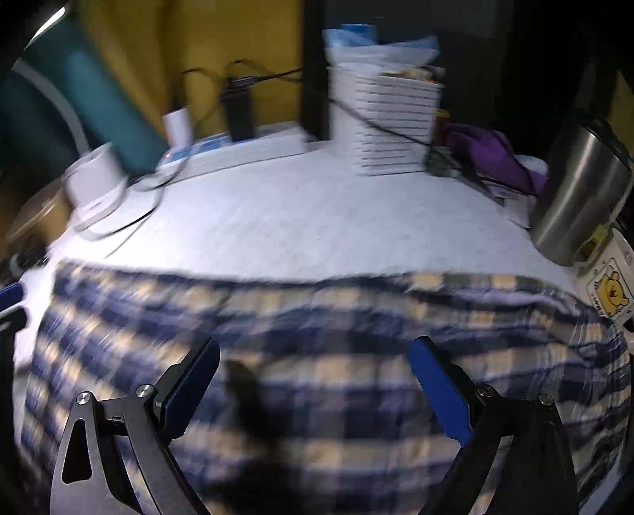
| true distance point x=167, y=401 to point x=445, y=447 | 13 cm |
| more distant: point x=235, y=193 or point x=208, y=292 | point x=235, y=193 |
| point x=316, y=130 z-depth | 29 cm |
